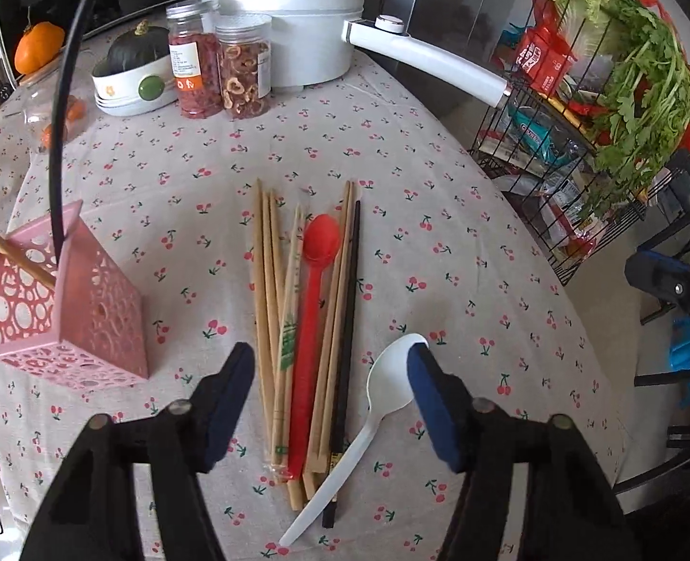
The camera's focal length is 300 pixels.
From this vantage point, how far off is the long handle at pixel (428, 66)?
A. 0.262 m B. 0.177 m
A
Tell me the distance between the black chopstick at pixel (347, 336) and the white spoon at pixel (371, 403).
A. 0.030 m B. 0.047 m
B
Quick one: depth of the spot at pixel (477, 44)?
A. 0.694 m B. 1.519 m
A
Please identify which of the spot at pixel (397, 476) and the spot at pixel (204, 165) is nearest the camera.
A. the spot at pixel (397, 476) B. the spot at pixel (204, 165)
A
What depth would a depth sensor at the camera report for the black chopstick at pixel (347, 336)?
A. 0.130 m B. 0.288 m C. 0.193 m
C
